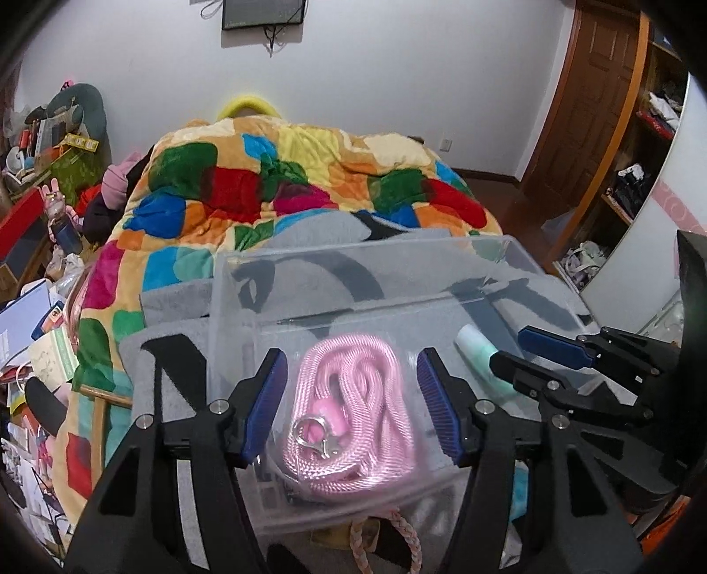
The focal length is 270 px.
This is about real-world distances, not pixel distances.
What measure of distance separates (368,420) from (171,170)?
56.2cm

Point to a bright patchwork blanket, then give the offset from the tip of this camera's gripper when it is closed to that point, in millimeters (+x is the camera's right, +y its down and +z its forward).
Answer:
(287,177), offset (-158, -296, 475)

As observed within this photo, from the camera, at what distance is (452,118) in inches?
59.58

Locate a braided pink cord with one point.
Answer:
[398, 534]

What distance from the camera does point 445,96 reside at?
4.488 feet

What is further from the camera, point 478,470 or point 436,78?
point 436,78

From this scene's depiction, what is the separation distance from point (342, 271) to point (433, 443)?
142 millimetres

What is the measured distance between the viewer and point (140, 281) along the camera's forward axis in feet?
1.098

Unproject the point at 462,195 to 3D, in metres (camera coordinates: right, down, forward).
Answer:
(0.268, -0.221, 0.605)

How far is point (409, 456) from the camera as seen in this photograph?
134 millimetres

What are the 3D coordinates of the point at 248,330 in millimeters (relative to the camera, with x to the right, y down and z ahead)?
(-82, 35, 199)

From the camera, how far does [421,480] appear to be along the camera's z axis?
0.143m

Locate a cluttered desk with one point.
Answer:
(31, 283)

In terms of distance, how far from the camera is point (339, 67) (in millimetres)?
1117

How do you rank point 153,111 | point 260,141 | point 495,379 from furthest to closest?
point 153,111 → point 260,141 → point 495,379

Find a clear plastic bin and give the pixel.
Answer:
(248, 274)

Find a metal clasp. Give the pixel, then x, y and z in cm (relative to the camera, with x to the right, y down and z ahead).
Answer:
[326,444], at (-1.5, 8.7, 13.0)

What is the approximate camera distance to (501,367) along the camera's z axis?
0.144 metres

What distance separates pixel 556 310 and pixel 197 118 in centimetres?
166.2

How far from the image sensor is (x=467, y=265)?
0.769ft

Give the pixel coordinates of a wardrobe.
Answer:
(641, 133)

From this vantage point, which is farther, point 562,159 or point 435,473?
point 562,159
